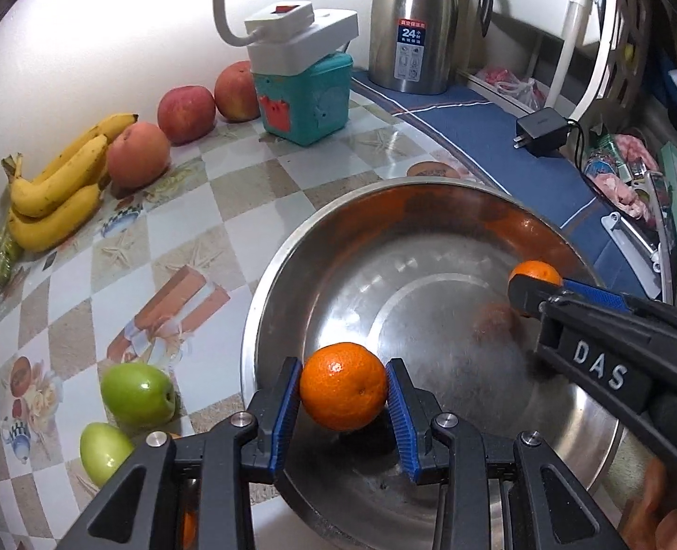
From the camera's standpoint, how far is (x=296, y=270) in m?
0.155

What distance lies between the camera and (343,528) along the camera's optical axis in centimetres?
8.4

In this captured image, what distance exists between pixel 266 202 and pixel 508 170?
244 mm

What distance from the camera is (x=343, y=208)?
0.563 ft

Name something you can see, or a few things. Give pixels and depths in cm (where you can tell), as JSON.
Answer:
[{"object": "steel thermos", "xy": [412, 28]}, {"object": "black charger", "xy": [542, 134], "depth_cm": 25.0}, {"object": "teal box", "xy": [306, 99], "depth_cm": 22.0}, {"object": "big steel bowl", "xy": [430, 258], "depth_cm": 19.0}]

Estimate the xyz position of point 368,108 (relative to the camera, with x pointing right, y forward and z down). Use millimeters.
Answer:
(36, 312, -205)

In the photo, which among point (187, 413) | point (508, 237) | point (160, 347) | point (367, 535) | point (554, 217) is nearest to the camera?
point (367, 535)

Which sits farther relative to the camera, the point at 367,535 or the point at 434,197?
the point at 434,197

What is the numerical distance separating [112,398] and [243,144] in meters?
0.262

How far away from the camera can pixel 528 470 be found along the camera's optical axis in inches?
1.83

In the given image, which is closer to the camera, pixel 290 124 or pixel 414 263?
pixel 414 263

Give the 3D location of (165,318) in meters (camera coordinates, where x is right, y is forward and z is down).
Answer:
(-0.116, 0.167, 0.028)

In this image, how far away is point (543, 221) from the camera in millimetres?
169

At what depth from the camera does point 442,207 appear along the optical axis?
19.0cm

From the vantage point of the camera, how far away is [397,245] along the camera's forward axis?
192 millimetres

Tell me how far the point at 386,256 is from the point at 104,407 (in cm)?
22.2

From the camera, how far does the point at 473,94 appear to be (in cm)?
37.2

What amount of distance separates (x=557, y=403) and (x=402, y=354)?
0.370ft
